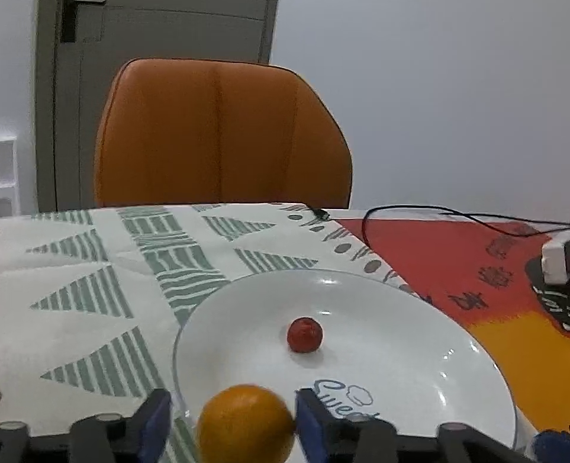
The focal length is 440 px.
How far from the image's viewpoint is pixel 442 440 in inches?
3.48

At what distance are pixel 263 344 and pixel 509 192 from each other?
75.8cm

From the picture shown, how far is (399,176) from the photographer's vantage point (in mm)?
1140

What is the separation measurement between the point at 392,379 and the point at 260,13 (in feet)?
5.402

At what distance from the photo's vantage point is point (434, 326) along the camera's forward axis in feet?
0.995

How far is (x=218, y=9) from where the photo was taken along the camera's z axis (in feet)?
4.993

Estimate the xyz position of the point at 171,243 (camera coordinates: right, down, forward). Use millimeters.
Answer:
(-104, 10, 399)

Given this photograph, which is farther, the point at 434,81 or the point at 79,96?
the point at 79,96

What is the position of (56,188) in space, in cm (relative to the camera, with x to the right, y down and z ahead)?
(-85.6, -18.6, 150.9)

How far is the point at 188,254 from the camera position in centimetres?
38.5

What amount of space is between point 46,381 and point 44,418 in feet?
0.093

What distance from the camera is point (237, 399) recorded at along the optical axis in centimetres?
12.8

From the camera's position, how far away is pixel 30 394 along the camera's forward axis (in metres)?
0.208

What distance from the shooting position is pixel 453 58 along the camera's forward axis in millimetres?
928

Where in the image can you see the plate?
[464, 355]

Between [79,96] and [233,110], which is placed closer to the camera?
[233,110]

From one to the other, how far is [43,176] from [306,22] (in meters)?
1.108

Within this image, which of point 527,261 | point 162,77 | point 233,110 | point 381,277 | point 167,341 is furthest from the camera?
point 233,110
